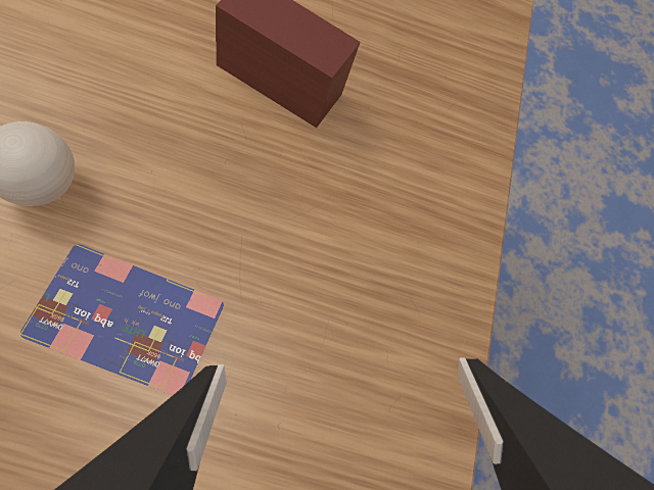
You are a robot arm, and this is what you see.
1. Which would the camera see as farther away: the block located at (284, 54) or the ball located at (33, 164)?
The block.
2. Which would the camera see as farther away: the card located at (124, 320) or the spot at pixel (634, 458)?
The spot at pixel (634, 458).
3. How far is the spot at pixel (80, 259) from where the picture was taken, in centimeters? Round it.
Around 26 cm.
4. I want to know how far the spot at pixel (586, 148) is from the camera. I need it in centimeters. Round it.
Around 133 cm.
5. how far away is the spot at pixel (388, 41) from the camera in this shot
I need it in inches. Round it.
Around 14 in.
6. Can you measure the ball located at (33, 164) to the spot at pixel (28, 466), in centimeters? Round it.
Around 14 cm.
